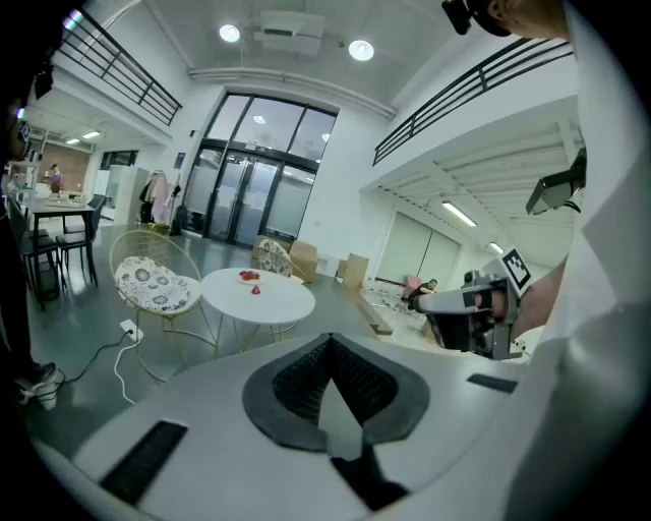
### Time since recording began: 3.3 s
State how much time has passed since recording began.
3.3 s

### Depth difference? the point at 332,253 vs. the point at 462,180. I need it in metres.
2.02

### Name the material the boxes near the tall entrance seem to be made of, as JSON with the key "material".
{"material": "cardboard"}

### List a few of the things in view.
chairs, tables, glass doors, boxes, railings, ceiling lights

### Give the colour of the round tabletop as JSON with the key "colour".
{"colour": "white"}

